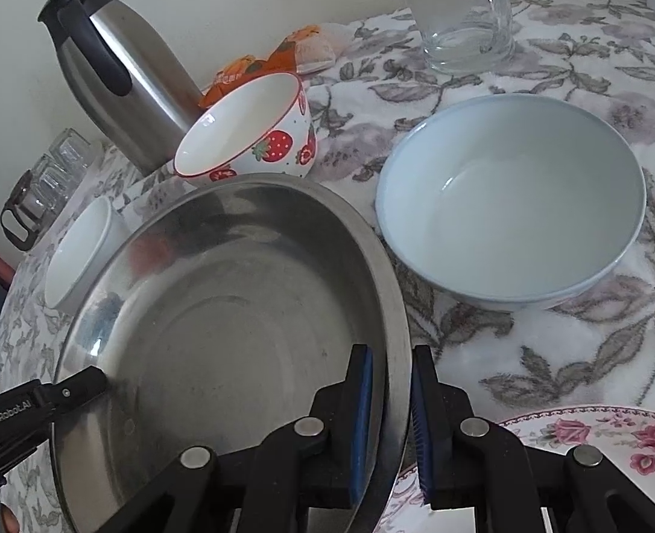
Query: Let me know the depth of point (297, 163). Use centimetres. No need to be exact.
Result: 25
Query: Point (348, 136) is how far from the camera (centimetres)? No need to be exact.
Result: 28
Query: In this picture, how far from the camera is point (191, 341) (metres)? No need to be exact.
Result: 0.20
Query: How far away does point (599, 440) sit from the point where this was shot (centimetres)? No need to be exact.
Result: 10
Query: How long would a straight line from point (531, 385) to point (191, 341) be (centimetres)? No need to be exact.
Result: 18
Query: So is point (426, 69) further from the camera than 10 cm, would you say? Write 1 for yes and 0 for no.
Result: 1
